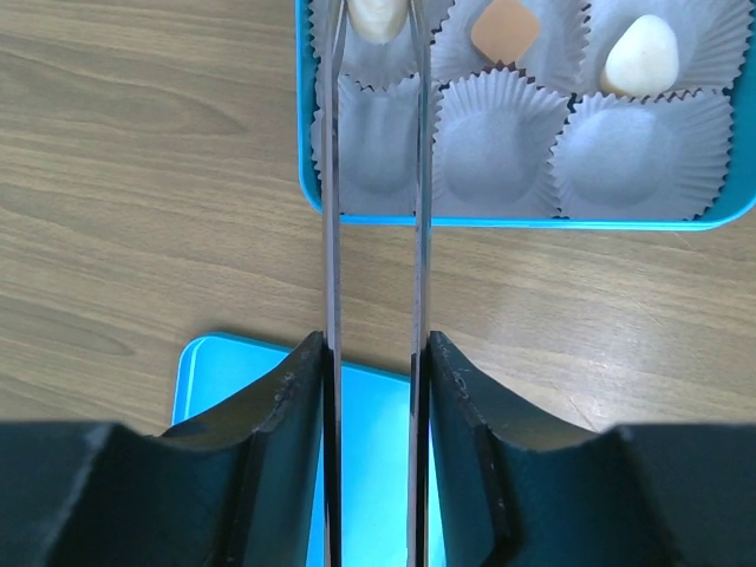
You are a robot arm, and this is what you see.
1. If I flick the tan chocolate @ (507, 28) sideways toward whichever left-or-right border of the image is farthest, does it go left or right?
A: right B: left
B: left
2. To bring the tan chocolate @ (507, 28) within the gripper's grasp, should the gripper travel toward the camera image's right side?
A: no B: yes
B: yes
